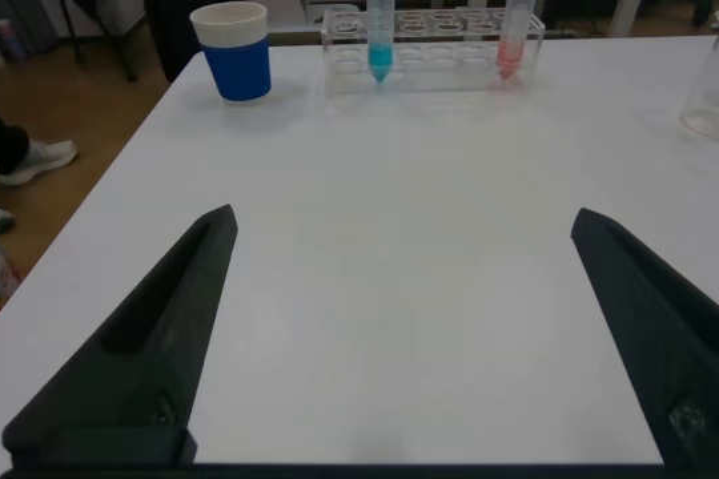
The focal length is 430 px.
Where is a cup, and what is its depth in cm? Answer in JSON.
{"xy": [232, 27], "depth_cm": 41.8}
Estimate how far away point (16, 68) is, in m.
2.454
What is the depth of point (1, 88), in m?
2.260
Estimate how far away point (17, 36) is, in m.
2.519
